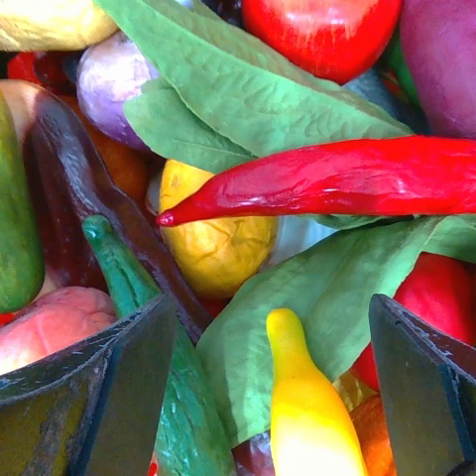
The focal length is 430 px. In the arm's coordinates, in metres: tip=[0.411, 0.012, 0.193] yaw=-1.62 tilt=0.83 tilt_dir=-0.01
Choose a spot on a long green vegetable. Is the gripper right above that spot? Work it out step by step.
Long green vegetable: at (191, 441)
Going straight down, the gripper lands at: (278, 279)
Offset right in the image ≈ -0.032 m
Offset up in the image ≈ -0.060 m
Image right, in the arm's axes = (cos(yaw), sin(yaw)) = (cos(-1.62), sin(-1.62)) = (-0.049, -0.999)
Image up, in the arm's axes = (-sin(yaw), cos(yaw)) = (0.999, -0.049)
Move = offset right × image right + offset up × image up = -0.032 × (-0.049, -0.999) + (-0.060) × (0.999, -0.049) = (-0.058, 0.035) m
New position = tip + move = (0.411, 0.012) + (-0.058, 0.035) = (0.353, 0.047) m
Distance to move = √((-0.058)² + 0.035²) = 0.068 m
Lined up (within 0.02 m)? 0.068 ≥ 0.02, so no
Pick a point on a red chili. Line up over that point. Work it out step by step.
Red chili: at (414, 174)
Going straight down, the gripper lands at: (278, 279)
Offset right in the image ≈ 0.053 m
Offset up in the image ≈ 0.046 m
Image right, in the arm's axes = (cos(yaw), sin(yaw)) = (cos(-1.62), sin(-1.62)) = (-0.049, -0.999)
Image up, in the arm's axes = (-sin(yaw), cos(yaw)) = (0.999, -0.049)
Move = offset right × image right + offset up × image up = 0.053 × (-0.049, -0.999) + 0.046 × (0.999, -0.049) = (0.043, -0.055) m
New position = tip + move = (0.411, 0.012) + (0.043, -0.055) = (0.454, -0.043) m
Distance to move = √(0.043² + (-0.055)²) = 0.070 m
Lined up before the move (within 0.02 m)? 0.070 ≥ 0.02, so no
